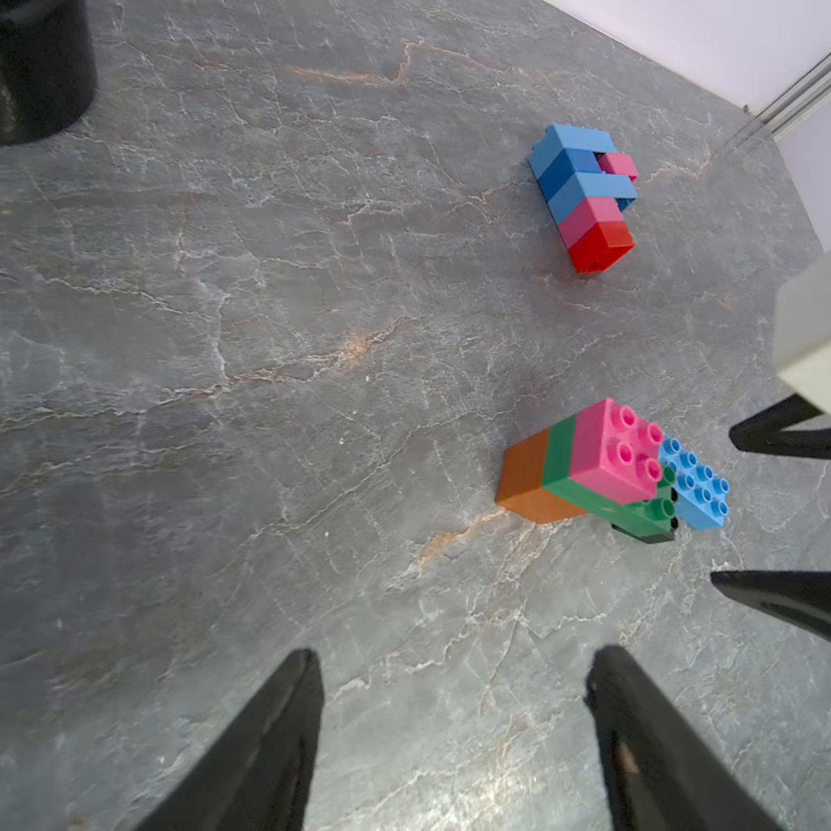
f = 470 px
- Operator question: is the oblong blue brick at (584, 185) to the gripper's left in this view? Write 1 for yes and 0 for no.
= 0
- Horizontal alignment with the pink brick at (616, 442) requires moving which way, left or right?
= right
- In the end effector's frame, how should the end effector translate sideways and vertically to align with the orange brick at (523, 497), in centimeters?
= right by 3.8, down by 5.6
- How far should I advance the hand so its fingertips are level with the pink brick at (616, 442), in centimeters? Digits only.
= 10.9
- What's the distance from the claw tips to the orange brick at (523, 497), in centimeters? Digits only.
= 14.7
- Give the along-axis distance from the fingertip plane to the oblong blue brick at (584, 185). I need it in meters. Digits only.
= 0.299
